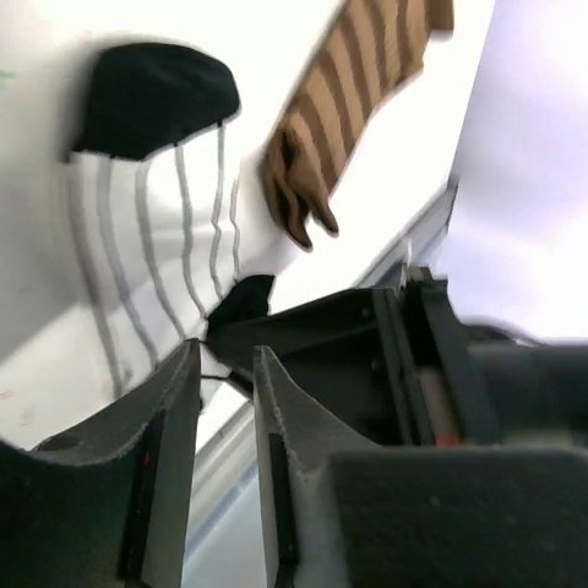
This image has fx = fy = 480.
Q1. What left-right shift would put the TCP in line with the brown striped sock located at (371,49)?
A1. right 2.9 inches

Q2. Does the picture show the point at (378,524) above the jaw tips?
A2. no

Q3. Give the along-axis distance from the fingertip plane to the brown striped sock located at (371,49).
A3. 7.6 inches

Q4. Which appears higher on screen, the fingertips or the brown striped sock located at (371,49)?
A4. the brown striped sock located at (371,49)

